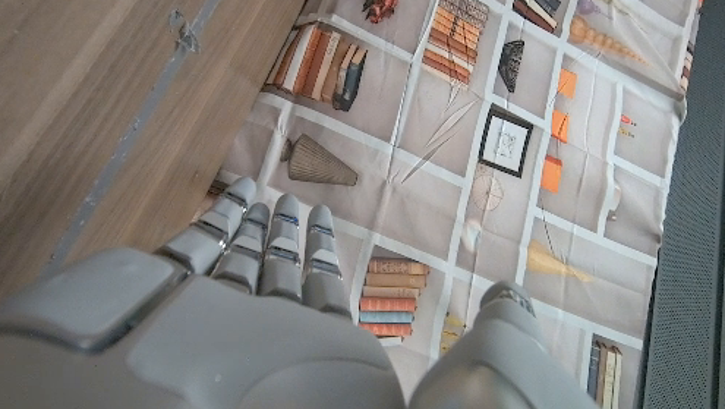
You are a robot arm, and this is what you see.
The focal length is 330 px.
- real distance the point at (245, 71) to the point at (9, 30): 0.33m
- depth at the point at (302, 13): 0.60m
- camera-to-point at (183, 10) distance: 0.25m
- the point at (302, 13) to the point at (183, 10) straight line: 0.39m
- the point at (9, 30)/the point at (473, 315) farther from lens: the point at (473, 315)
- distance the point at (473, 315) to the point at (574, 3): 0.65m
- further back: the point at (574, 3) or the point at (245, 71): the point at (574, 3)
